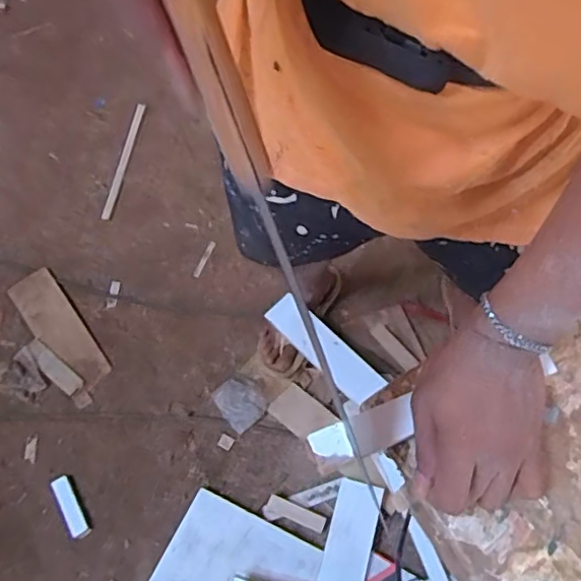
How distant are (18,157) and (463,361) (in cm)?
147.3

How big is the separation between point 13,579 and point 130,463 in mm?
280

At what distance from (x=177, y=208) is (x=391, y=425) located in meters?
1.143

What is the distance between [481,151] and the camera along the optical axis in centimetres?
38.1

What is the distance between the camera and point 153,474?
46.30 inches

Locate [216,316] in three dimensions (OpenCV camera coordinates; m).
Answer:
(-0.166, 0.060, 1.339)

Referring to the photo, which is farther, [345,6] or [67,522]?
[67,522]

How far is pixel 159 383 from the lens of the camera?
1.272 metres

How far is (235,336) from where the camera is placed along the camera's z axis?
129.7cm

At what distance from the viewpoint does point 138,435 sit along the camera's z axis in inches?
48.04

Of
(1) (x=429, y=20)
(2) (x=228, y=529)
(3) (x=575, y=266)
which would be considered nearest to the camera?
(1) (x=429, y=20)

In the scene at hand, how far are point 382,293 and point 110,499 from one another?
2.338 feet

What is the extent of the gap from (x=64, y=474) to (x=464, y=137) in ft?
3.608

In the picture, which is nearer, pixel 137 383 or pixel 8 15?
pixel 137 383

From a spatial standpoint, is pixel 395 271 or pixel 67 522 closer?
pixel 67 522

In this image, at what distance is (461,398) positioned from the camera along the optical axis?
369 mm

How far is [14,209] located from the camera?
148.4 centimetres

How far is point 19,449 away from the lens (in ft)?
3.995

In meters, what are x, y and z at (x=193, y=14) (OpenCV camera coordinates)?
(-0.040, -0.116, 0.249)

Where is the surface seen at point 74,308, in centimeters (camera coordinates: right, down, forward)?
(-49.0, 4.2, 136.9)

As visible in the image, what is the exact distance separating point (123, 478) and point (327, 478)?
41.0cm

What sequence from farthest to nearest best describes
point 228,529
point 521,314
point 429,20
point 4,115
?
point 4,115, point 228,529, point 521,314, point 429,20

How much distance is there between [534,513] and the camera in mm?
392
